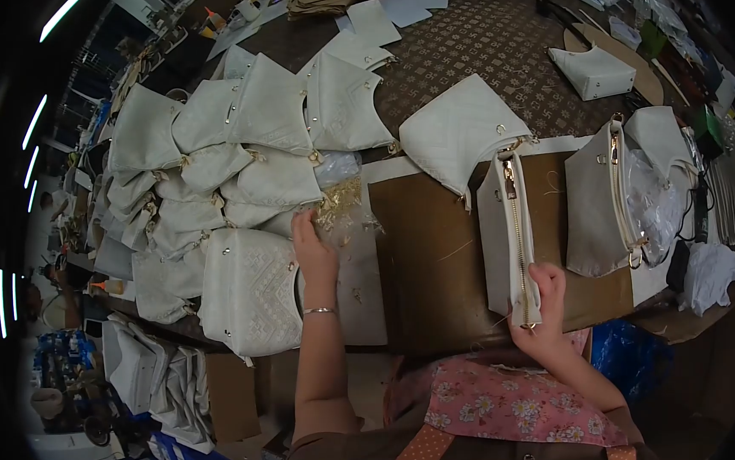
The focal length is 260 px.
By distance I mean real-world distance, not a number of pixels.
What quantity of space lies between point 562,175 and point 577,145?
88mm

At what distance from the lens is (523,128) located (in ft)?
1.268

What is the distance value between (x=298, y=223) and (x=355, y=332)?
0.211 metres

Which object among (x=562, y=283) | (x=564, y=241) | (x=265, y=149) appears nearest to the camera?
(x=562, y=283)

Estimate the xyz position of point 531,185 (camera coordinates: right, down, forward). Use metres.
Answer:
(0.289, -0.082, 0.395)

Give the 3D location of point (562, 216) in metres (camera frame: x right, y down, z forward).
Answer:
(0.332, -0.027, 0.357)

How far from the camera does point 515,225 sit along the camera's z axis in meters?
0.280

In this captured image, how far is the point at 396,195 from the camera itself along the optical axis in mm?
466

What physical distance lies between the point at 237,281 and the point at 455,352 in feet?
1.199

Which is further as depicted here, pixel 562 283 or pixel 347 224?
pixel 347 224

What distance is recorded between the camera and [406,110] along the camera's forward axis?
20.16 inches

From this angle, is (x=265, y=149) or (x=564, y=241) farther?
(x=265, y=149)

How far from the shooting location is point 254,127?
0.353 meters

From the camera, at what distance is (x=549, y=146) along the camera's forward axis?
1.292 ft

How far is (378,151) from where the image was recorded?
509mm

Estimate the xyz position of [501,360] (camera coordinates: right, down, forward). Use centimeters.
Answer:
(20.9, 20.3, 33.6)

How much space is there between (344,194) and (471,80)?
1.073 ft

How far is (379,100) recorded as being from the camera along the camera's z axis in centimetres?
54.4

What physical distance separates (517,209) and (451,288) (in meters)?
0.173

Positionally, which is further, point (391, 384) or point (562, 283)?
point (391, 384)

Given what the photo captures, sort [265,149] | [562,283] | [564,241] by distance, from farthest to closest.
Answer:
[265,149] > [564,241] > [562,283]

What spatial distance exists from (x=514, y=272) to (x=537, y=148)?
293 mm

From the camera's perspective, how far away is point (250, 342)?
0.347 meters
